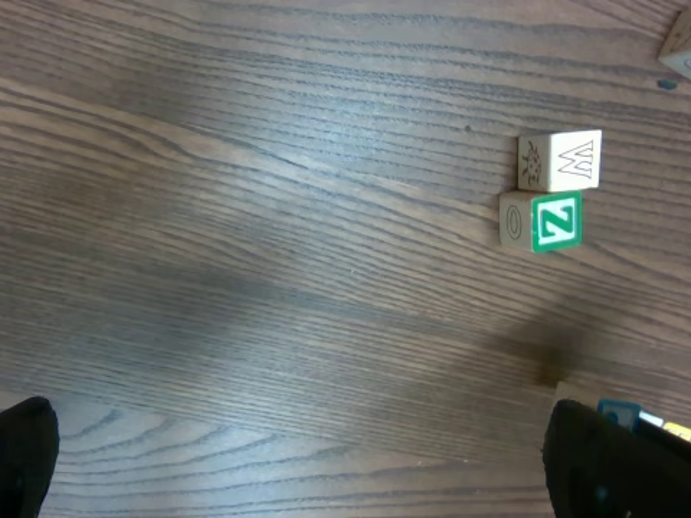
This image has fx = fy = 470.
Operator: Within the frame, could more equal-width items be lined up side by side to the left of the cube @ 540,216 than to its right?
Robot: Yes
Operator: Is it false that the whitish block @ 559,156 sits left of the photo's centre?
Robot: Yes
